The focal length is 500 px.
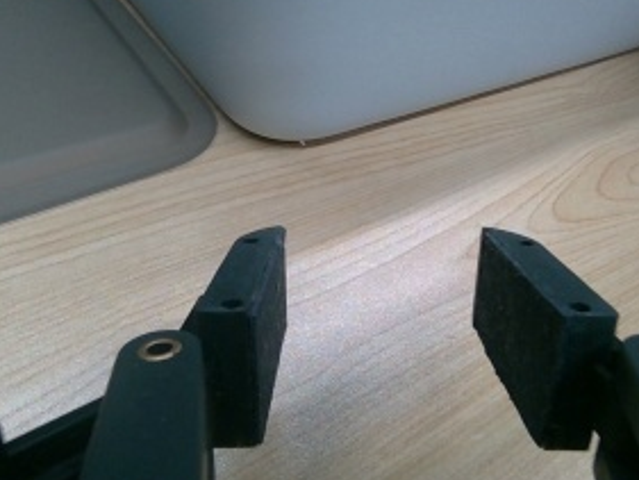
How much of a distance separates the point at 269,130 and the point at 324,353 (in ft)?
0.277

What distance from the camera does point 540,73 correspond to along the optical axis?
0.799 ft

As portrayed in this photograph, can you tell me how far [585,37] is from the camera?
0.243 meters

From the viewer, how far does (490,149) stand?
0.205 meters

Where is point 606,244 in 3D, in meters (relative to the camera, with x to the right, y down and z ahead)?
(0.105, 0.002, 0.176)

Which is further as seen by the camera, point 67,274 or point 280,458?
point 67,274

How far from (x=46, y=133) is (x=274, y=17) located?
88 mm

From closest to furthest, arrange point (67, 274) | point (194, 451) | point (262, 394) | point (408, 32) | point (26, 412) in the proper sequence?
point (194, 451), point (262, 394), point (26, 412), point (67, 274), point (408, 32)

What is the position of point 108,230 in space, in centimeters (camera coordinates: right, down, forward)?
(-6.3, -0.3, 14.9)

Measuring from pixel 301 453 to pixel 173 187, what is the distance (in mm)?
94

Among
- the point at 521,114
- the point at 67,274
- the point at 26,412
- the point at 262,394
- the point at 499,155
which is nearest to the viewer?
the point at 262,394

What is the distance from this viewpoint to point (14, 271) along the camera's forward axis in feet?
0.443

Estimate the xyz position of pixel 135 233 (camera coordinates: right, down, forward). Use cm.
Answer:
(-5.5, -0.2, 14.9)

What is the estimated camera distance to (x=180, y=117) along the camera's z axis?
0.186m

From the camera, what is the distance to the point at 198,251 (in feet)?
0.487

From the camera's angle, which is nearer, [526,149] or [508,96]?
[526,149]

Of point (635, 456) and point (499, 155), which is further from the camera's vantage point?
point (499, 155)

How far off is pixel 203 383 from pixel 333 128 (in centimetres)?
13.6

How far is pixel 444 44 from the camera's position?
18.3cm

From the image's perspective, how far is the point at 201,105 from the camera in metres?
0.193

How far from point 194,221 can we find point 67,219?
37 millimetres

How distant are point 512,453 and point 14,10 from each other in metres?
0.254

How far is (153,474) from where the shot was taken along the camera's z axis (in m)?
0.048
